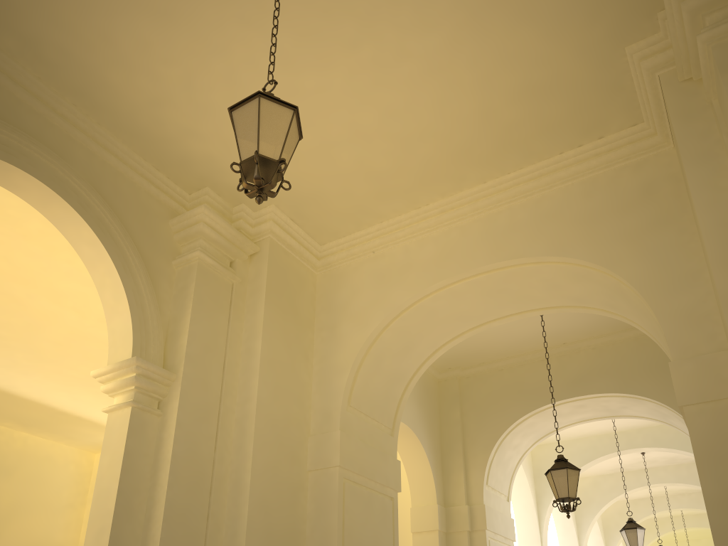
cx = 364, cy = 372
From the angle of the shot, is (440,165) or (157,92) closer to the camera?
(157,92)

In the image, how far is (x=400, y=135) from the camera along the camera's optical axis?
6.57 metres

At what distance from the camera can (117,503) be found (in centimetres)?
571

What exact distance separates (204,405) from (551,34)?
484 centimetres

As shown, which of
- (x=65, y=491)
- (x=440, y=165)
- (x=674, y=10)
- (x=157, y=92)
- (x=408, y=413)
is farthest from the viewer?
(x=65, y=491)

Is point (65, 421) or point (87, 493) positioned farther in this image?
point (87, 493)

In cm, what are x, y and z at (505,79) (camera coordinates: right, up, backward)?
(135, 279, -594)

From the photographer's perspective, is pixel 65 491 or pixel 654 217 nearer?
pixel 654 217

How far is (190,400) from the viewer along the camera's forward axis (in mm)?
6426

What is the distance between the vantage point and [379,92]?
6.07 metres

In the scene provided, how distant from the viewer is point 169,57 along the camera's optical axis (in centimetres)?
572

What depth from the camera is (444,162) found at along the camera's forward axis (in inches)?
273

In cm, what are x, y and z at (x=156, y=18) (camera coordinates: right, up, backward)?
(-179, 305, -538)

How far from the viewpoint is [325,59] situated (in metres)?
5.74

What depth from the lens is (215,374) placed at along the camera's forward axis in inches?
269

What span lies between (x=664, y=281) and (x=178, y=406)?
4.87 meters

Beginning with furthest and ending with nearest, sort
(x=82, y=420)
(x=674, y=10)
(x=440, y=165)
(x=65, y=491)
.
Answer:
1. (x=65, y=491)
2. (x=82, y=420)
3. (x=440, y=165)
4. (x=674, y=10)

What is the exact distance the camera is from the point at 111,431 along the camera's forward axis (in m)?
6.11

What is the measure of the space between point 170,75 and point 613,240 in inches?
182

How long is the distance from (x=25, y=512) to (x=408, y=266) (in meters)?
12.6

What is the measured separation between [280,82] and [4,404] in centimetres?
1125

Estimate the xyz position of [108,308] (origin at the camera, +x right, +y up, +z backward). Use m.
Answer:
(-2.66, 0.66, -6.48)

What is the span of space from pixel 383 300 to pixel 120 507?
3812 mm
